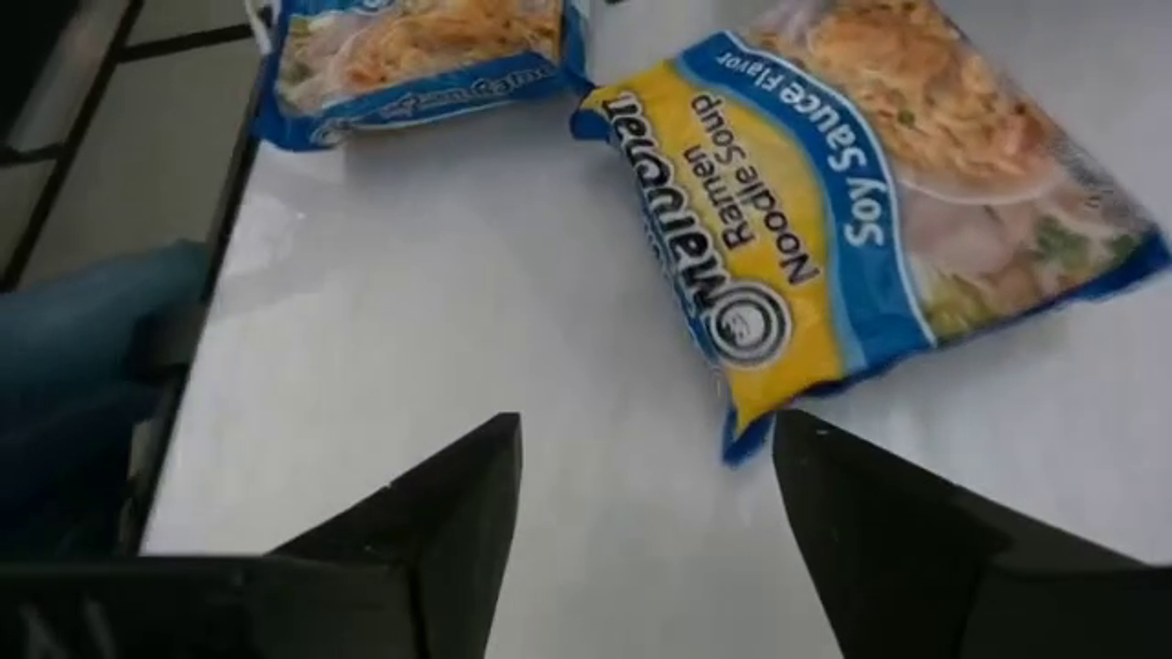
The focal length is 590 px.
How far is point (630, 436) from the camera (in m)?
0.18
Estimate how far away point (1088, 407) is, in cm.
15.0
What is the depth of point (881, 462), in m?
0.08
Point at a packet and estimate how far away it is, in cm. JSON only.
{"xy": [881, 211], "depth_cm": 15.2}
